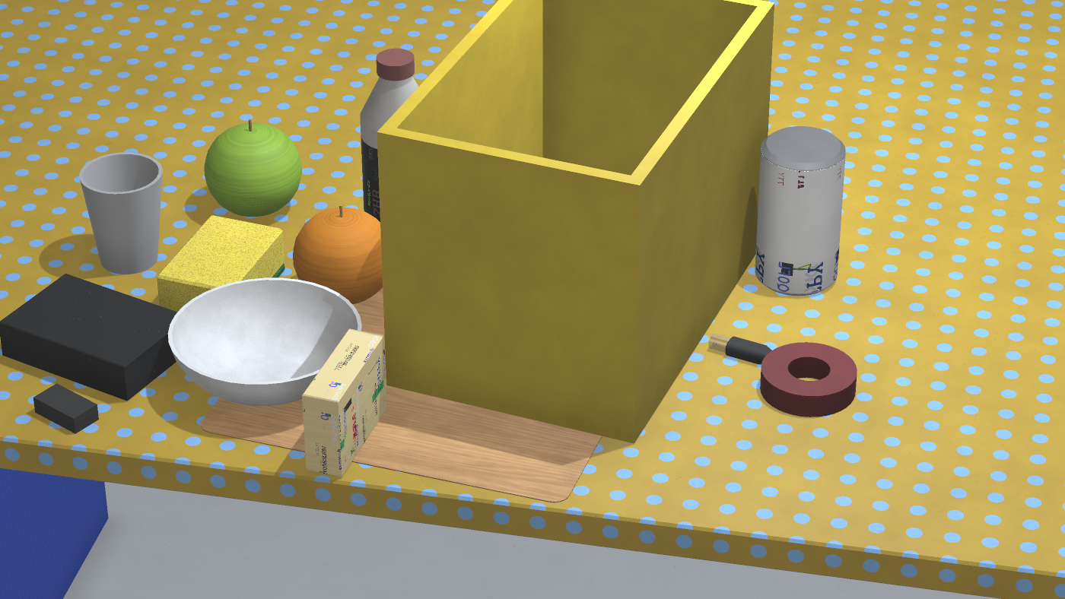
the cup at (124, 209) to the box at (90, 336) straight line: 0.14 metres.
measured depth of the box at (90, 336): 2.10 metres.
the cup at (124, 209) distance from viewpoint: 2.19 metres.
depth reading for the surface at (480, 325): 2.03 metres.
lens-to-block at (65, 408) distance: 2.05 metres.
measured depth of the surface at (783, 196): 2.15 metres.
